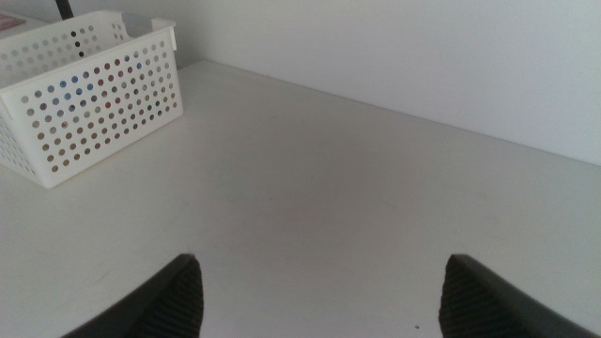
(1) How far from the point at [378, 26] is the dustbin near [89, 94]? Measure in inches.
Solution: Roughly 15.7 in.
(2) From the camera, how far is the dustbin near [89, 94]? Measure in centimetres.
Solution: Close to 53.2 cm.
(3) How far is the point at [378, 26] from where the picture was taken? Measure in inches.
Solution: 23.8 in.
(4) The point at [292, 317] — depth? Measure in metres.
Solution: The camera is 0.366 m from the point at [292, 317].
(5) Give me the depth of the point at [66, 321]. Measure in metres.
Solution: I'd estimate 0.371 m.
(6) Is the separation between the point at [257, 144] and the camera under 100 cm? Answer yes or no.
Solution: yes
